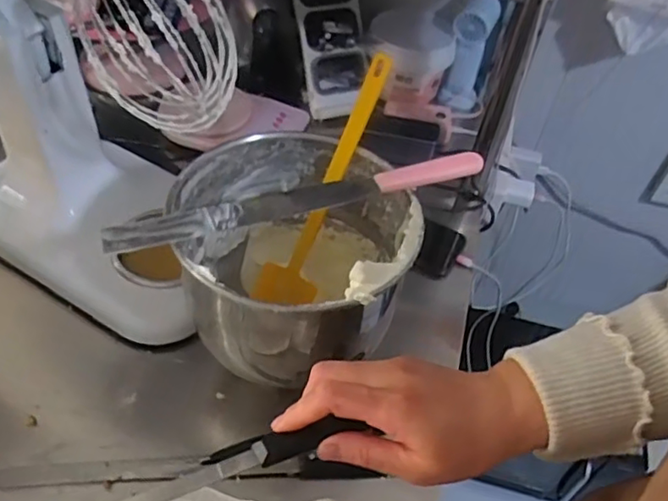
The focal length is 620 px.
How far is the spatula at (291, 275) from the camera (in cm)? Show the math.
Opposite edges: (392, 63), (266, 303)
True size ≈ 27.4 cm
Size in the image = √((392 - 266)² + (303 - 63)²) = 271 px
Distance from the camera = focal length × true size / size in the image = 620 × 27.4 / 271 = 62.7 cm
